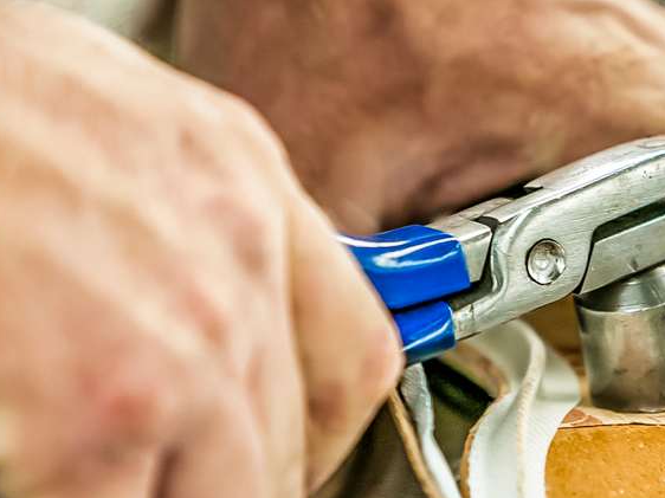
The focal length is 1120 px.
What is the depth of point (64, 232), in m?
0.150
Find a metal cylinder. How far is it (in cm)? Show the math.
Location: (646, 342)
Endpoints: (641, 412), (653, 266)
Apparent span = √((653 − 641)² + (412 − 266)²) = 146 px
Real span ≈ 3.1 cm
Depth = focal length × real span ÷ apparent span = 1120 × 3.1 ÷ 146 = 23.8 cm
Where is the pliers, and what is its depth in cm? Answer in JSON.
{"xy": [591, 235], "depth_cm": 22.4}
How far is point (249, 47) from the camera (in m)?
0.314
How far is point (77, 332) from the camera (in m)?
0.149
